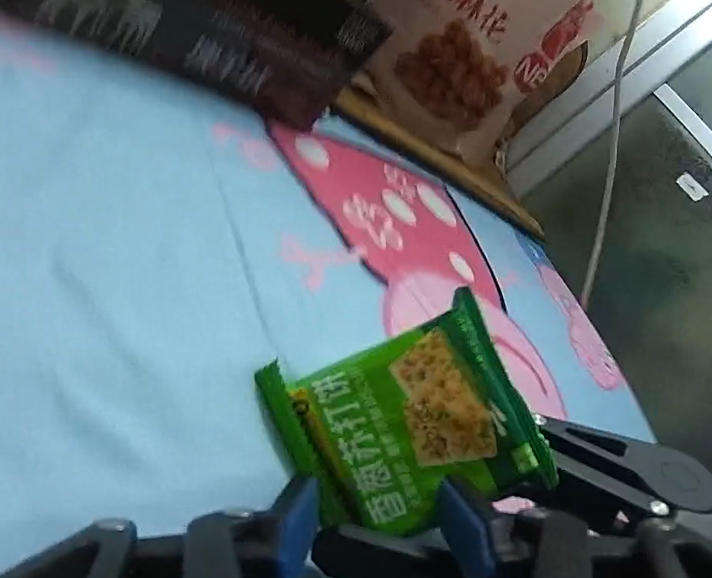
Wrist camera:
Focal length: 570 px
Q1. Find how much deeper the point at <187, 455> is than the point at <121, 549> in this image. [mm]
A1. Roughly 59 mm

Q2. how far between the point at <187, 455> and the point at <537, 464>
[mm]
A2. Roughly 90 mm

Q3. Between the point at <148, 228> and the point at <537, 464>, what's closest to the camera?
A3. The point at <537, 464>

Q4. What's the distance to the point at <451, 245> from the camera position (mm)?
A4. Roughly 382 mm

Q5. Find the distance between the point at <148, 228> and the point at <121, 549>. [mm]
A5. Roughly 125 mm

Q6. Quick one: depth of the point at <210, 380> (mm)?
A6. Roughly 161 mm

